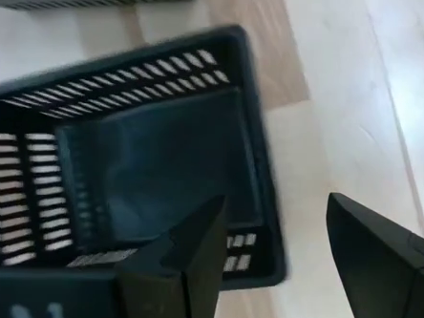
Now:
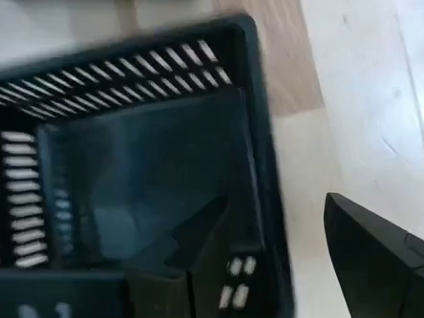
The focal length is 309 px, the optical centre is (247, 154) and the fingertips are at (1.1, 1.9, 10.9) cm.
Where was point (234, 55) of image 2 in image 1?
[229, 60]
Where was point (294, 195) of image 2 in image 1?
[287, 179]
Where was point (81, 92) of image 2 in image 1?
[95, 95]
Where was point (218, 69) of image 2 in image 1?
[216, 71]
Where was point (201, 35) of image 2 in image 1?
[200, 45]
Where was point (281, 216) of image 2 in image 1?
[275, 200]
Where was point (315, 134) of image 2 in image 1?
[303, 123]
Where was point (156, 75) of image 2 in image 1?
[162, 78]
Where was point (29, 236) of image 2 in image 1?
[55, 224]
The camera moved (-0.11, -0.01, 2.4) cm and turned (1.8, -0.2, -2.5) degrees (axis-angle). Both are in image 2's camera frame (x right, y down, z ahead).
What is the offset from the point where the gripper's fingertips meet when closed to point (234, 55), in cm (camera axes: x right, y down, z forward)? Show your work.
Match in image 1: (229, 60)
Lens distortion: small
With the camera's turn undone = (229, 60) rotated by (-1.8, 0.2, 2.5) degrees = (234, 70)
Shift in y = 70 - 55 = 15 px
Pixels from centre = 70 - 154 = -84 px
Depth = (focal length · move down - pixels from centre · move ahead) / shift = (309 · (-0.01) - (-84) · 2.4) / 15 = (-3.09 - (-201.6)) / 15 = 198.51 / 15 = 13.2 cm
Right of the camera = (x - centre x) · depth / focal length = (234 - 247) · 13.2 / 309 = -0.6 cm
Down from the camera = (y - centre y) · depth / focal length = (55 - 154) · 13.2 / 309 = -4.2 cm
Offset = (right, down, depth) - fingertips = (-0.6, -4.2, 13.2) - (1.1, 1.9, 10.9) = (-1.7, -6.1, 2.3) cm
Would the fingertips close on that exact spot? no
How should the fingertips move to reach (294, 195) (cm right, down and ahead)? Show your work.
Match in image 1: (287, 179)
Lens distortion: small
With the camera's turn undone = (287, 179) rotated by (-1.8, 0.2, 2.5) degrees = (287, 191)
Shift in x = 287 - 294 = -7 px, too small to triangulate
Depth ≈ 16.6 cm
Right of the camera = (x - centre x) · depth / focal length = (294 - 247) · 16.6 / 309 = 2.5 cm
Down from the camera = (y - centre y) · depth / focal length = (195 - 154) · 16.6 / 309 = 2.2 cm
Offset = (right, down, depth) - fingertips = (2.5, 2.2, 16.6) - (1.1, 1.9, 10.9) = (1.4, 0.3, 5.7) cm
Would the fingertips close on that exact spot? no
